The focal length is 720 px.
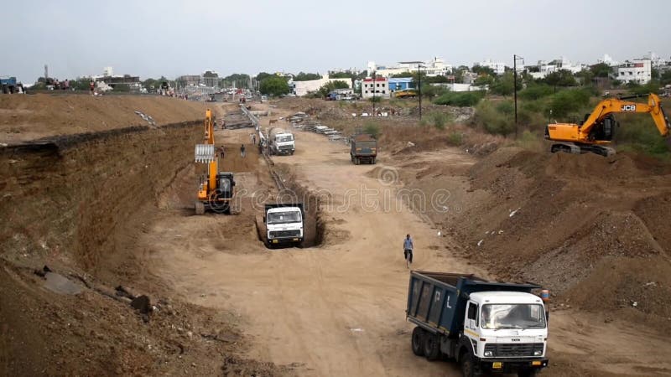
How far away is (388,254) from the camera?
3153cm

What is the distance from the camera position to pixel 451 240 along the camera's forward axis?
111ft

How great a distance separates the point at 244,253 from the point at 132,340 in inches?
655

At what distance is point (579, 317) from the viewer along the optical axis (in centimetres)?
2095

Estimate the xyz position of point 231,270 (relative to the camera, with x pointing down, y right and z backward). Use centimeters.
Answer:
(330, -421, -2892)

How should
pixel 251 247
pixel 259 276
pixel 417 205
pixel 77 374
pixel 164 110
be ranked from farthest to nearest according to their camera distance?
pixel 164 110 > pixel 417 205 > pixel 251 247 > pixel 259 276 > pixel 77 374

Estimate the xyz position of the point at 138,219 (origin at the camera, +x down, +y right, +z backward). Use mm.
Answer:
(1528, -9814, -35812)

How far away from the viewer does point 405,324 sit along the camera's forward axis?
21.2 meters

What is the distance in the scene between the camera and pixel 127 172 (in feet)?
116

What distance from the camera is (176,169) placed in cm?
5256

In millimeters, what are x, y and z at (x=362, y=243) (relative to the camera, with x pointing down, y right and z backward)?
(2579, 1280, -33688)

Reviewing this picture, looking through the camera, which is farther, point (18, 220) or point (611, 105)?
point (611, 105)

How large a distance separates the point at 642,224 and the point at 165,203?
28006 mm

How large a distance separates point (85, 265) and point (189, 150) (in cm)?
3869

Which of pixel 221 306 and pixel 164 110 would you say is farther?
pixel 164 110

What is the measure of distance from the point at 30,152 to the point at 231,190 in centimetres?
1856

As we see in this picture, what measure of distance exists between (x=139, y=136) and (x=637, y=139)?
102 ft

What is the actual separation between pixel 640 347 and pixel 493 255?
11.4 metres

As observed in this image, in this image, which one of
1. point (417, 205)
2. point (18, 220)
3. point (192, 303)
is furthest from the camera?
point (417, 205)

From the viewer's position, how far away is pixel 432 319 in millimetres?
16594

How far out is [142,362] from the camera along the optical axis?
14430 millimetres

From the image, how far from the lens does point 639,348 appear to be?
18.1 metres

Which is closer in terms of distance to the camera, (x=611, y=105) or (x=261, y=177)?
(x=611, y=105)
